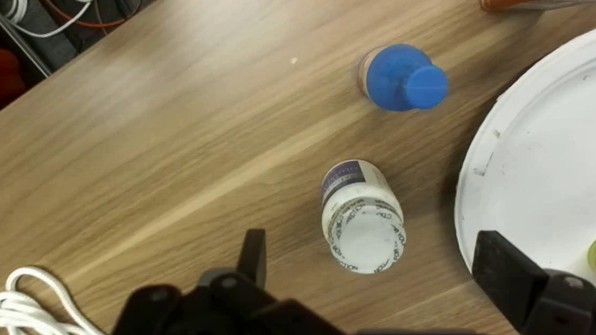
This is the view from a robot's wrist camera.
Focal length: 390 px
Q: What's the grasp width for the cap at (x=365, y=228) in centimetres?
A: 3.8 cm.
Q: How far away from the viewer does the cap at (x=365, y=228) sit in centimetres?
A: 19.9 cm.
